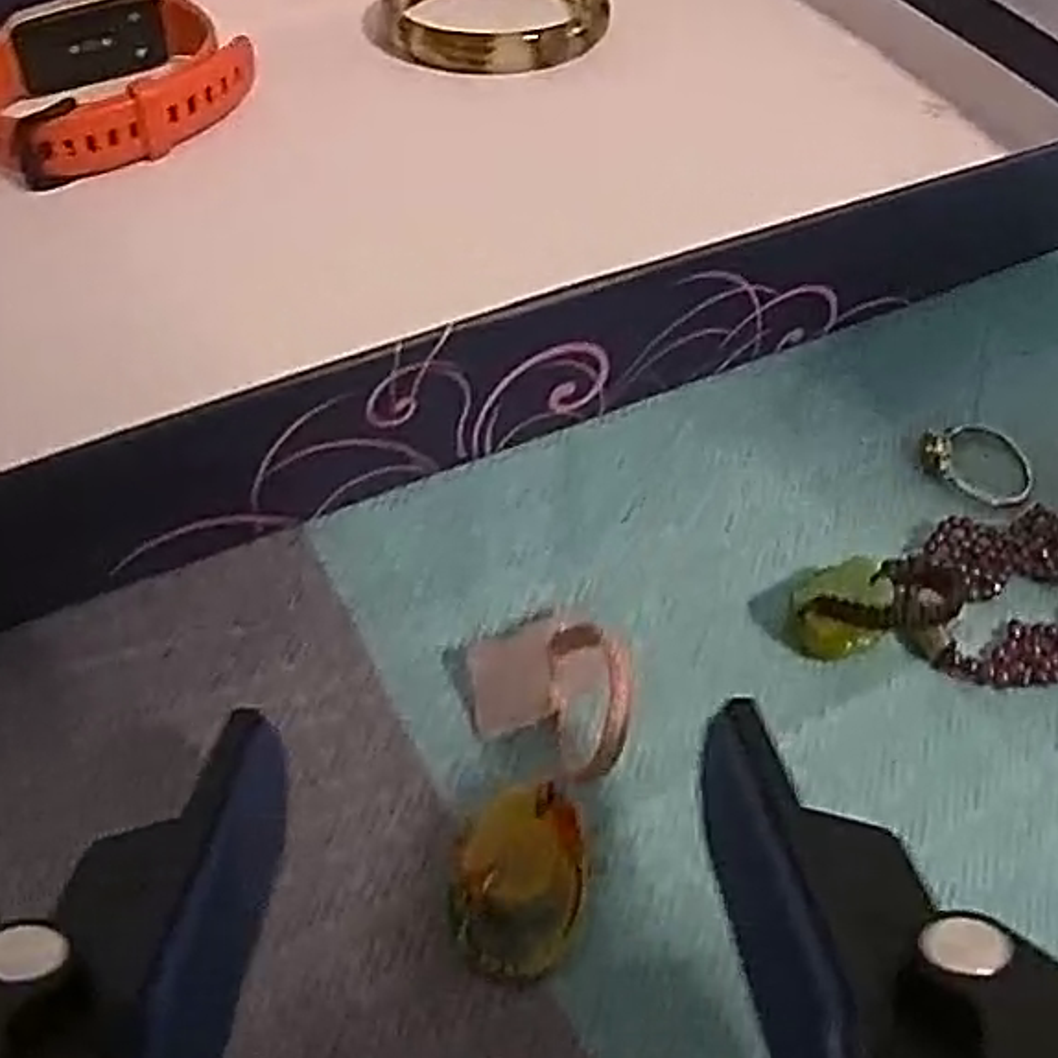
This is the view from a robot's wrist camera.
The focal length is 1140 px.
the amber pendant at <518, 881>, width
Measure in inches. 0.7 inches
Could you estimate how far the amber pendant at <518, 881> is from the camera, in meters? Maybe 0.129 meters.
